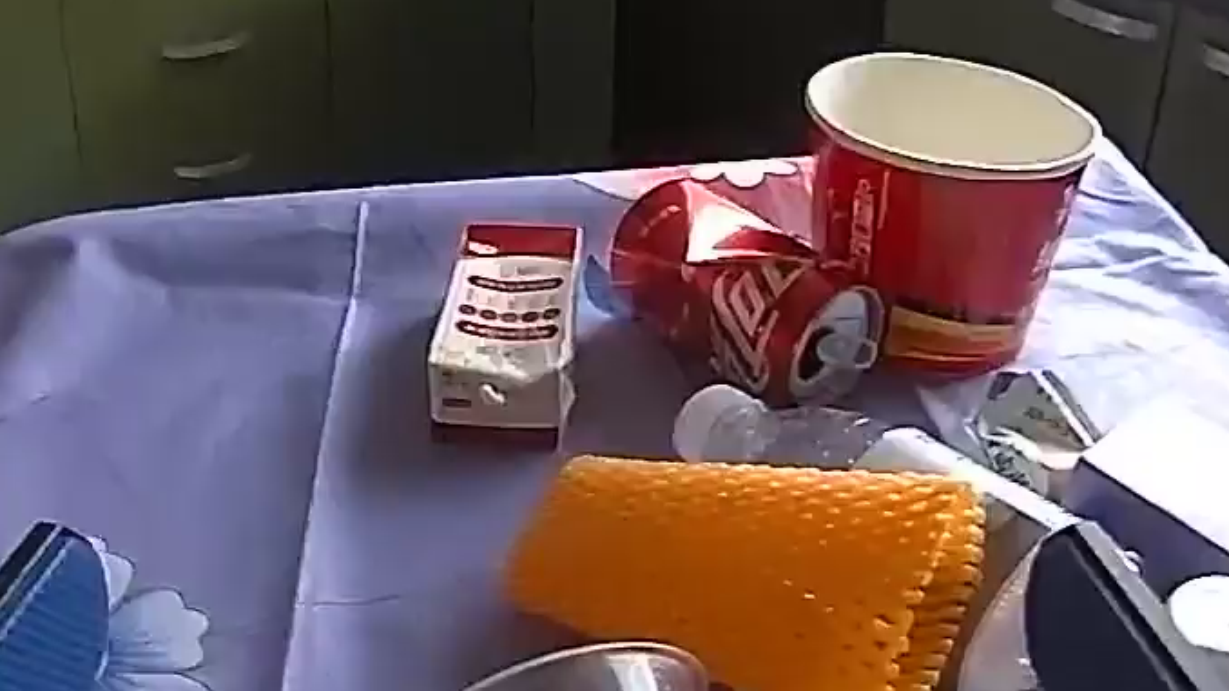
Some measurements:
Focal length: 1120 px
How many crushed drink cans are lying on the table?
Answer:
There is one crushed can on the table.
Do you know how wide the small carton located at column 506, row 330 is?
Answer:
0.054 m
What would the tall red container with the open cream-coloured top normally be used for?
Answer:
It is normally used to hold food, such as a takeaway meal or snack.
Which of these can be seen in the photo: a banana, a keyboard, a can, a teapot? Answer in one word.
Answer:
Can
